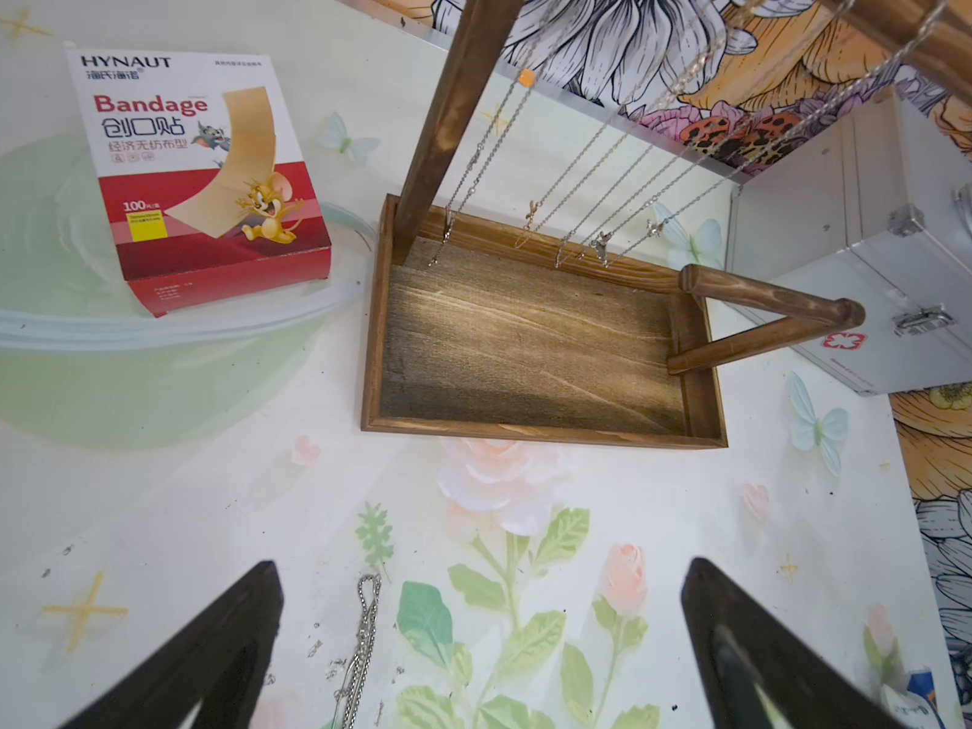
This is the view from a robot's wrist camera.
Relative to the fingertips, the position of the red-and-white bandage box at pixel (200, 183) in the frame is higher.
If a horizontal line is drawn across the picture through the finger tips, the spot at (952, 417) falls above it.
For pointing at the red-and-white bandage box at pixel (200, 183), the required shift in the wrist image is up.
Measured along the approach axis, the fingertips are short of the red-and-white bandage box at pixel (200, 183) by 7.2 inches.
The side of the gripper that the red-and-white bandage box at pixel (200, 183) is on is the left.
